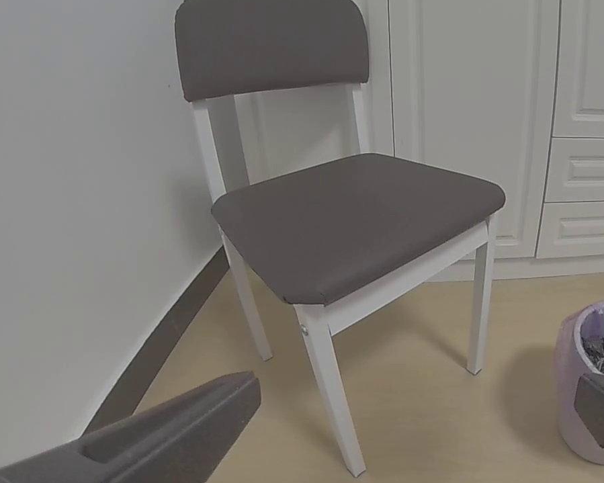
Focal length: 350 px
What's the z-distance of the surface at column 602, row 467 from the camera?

0.403 meters

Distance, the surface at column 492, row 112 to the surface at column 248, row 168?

0.648 meters

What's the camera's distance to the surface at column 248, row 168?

0.955 meters

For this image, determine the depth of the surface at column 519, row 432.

0.529 meters

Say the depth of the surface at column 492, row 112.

0.695 meters

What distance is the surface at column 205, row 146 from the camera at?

0.624 meters

